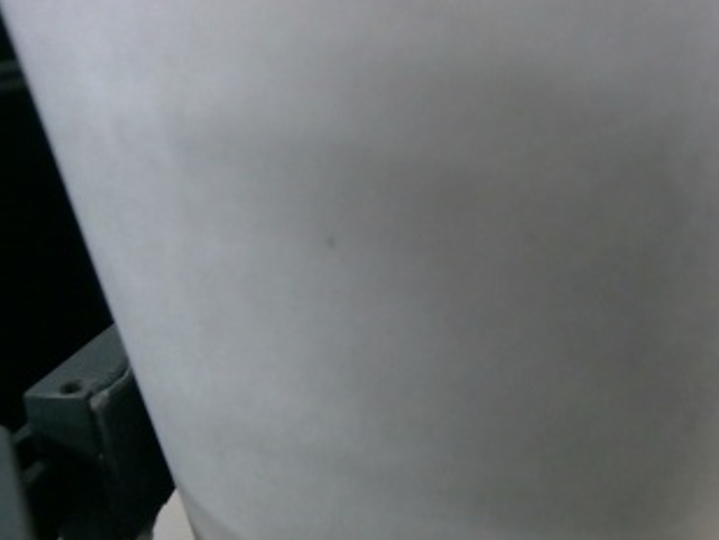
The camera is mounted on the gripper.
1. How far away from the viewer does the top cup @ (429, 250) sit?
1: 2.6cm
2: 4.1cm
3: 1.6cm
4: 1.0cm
2
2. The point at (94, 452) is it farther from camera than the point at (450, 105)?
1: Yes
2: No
1
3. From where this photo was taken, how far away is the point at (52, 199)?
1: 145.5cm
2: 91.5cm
2
